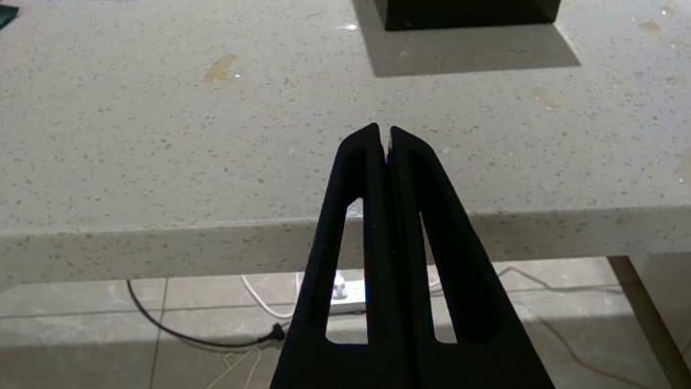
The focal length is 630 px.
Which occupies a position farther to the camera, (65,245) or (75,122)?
(75,122)

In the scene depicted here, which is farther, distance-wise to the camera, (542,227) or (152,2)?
(152,2)

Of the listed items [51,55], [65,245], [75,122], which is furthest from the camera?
[51,55]

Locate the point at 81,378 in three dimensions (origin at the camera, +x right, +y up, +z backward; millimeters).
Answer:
(-495, -343, -1162)

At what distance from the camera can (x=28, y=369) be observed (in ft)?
3.848

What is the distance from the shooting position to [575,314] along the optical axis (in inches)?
49.81

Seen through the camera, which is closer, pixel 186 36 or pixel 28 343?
pixel 186 36

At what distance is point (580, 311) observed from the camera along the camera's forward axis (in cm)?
126.9

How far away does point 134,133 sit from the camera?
14.89 inches

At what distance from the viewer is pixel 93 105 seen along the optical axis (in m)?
0.398

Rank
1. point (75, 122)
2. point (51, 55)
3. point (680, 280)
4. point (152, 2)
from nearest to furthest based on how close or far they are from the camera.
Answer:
point (75, 122) → point (51, 55) → point (152, 2) → point (680, 280)

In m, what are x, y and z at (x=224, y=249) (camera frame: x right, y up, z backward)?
(-0.064, -0.028, -0.329)

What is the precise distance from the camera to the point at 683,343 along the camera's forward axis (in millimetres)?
1167

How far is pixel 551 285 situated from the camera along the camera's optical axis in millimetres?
1315

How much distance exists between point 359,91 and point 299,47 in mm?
68

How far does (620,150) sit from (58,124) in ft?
1.108

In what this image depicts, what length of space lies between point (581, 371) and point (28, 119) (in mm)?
1080

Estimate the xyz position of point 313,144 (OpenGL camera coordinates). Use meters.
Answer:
(-0.020, 0.030, -0.370)

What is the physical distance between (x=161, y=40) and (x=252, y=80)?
9.1 cm

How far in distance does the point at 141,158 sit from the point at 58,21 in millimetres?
190

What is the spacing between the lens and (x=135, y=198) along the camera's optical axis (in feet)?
1.099

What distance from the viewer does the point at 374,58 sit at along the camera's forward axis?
0.438 meters

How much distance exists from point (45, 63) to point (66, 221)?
0.171 meters
